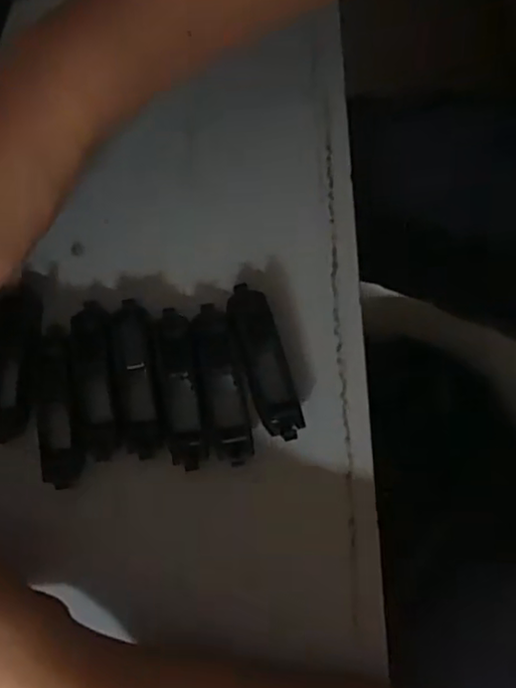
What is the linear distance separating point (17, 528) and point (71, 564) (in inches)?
1.09

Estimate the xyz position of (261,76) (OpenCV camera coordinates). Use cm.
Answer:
(0.1, -13.4, 34.4)

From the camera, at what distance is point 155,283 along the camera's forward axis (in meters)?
0.31

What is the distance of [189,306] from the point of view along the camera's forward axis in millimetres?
305

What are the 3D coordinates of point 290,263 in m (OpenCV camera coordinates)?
(0.014, -0.037, 0.318)

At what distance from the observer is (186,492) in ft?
0.93

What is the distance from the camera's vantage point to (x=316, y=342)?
1.000 ft

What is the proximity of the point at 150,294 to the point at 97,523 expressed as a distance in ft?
0.36

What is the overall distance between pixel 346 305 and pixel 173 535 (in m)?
0.13

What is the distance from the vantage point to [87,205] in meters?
0.32

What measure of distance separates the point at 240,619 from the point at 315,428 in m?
0.09

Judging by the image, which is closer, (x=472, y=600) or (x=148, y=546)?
(x=148, y=546)

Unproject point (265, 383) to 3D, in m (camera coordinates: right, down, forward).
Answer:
(0.003, 0.018, 0.290)

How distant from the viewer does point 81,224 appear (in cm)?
32.2

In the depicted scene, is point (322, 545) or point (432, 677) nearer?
point (322, 545)

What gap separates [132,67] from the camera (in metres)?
0.24

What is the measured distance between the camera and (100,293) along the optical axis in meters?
0.31

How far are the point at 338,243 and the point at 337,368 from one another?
6.3 cm

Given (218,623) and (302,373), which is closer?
(218,623)

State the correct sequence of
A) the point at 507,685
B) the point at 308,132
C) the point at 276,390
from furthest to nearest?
1. the point at 507,685
2. the point at 308,132
3. the point at 276,390

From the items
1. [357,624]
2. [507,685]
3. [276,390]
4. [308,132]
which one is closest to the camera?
[357,624]

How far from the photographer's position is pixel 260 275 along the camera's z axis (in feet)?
1.03

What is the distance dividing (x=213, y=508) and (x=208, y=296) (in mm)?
98
